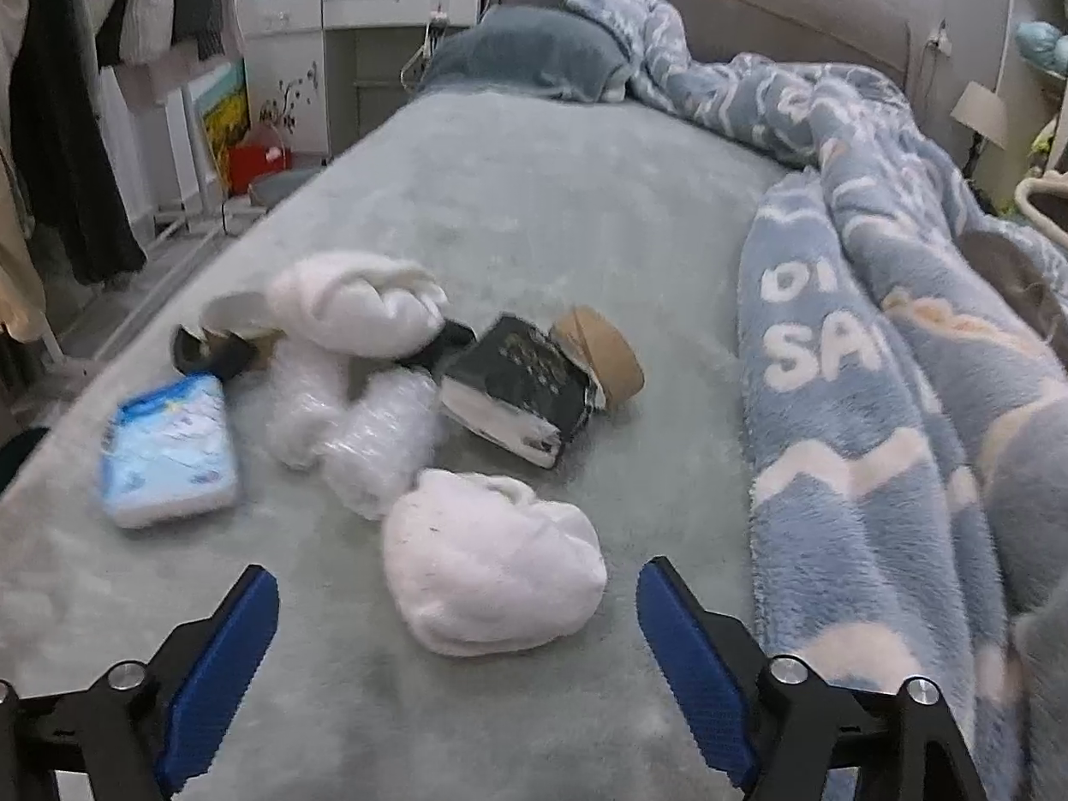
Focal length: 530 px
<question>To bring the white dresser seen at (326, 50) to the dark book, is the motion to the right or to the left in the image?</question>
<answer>right</answer>
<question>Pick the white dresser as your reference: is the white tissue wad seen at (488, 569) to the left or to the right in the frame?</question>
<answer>right</answer>
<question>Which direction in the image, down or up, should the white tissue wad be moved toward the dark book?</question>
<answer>up</answer>
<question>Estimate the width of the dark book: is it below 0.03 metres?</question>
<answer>nope</answer>
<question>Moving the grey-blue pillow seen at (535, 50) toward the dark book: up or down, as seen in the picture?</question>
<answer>down</answer>
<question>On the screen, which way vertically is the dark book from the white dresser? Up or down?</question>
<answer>down</answer>
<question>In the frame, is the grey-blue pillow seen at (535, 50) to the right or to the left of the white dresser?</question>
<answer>right</answer>
